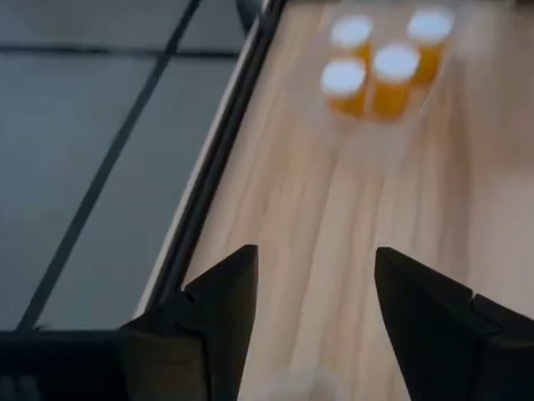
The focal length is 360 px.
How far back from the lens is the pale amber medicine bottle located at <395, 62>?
Depth: 14.3 inches.

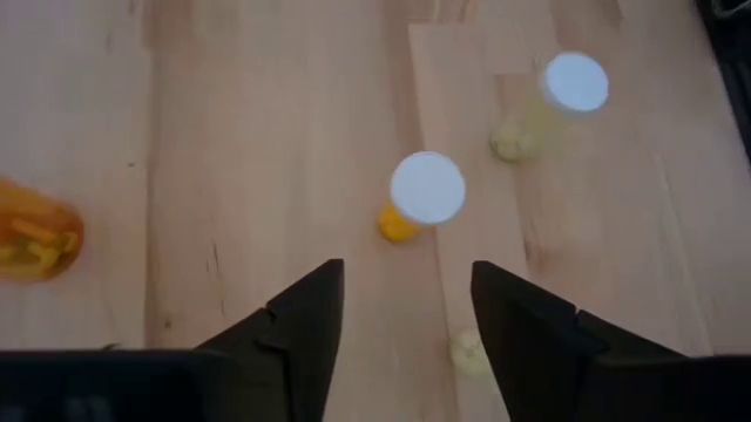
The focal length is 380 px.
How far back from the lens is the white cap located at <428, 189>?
Depth: 5.5 inches.

